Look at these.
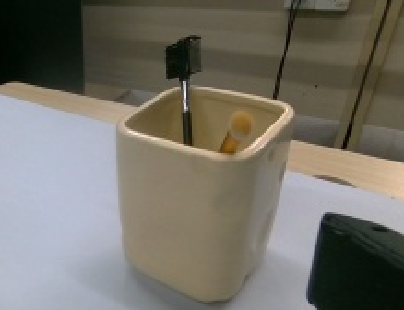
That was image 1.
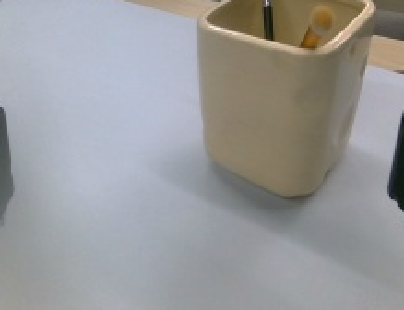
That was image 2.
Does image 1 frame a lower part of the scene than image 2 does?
No.

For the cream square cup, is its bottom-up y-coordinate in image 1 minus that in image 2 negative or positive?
Negative.

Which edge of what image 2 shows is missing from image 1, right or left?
Left.

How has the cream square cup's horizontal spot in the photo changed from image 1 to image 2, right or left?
Right.

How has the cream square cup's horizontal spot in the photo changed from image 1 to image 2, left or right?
Right.

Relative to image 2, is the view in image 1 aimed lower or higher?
Higher.

